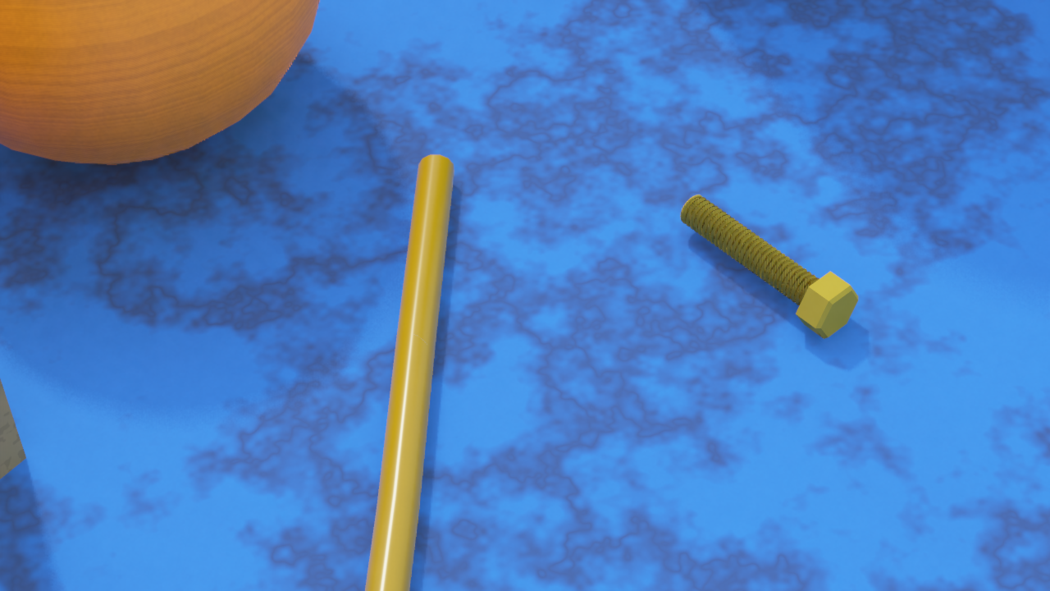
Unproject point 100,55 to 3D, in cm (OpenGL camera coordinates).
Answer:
(-7.0, 3.9, -32.2)

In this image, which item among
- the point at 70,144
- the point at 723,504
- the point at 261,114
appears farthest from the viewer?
the point at 261,114

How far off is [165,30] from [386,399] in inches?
2.79

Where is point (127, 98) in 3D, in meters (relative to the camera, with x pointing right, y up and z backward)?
(-0.067, 0.033, -0.329)

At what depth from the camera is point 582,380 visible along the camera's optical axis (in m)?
0.328

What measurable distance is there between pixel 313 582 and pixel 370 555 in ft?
0.033

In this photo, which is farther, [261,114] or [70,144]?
[261,114]

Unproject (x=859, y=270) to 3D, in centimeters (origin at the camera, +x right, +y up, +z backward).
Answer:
(5.9, 0.4, -34.4)

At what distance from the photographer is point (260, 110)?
1.239 feet

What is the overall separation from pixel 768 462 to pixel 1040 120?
0.100 m

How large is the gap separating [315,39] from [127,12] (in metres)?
0.077

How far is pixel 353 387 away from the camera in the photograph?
0.328m

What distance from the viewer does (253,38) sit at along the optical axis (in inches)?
13.18

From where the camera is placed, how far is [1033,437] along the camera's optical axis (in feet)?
1.041

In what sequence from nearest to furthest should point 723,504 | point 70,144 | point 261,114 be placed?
1. point 723,504
2. point 70,144
3. point 261,114

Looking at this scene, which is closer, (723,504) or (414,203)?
(723,504)

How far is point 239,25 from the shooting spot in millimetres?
331

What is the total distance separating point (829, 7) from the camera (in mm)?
395

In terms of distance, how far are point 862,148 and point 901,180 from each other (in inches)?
0.43

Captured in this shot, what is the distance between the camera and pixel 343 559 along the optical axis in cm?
30.4

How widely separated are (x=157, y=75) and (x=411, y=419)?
0.238ft

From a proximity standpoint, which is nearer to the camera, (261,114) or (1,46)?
(1,46)

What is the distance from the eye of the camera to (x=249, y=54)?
33.6 centimetres
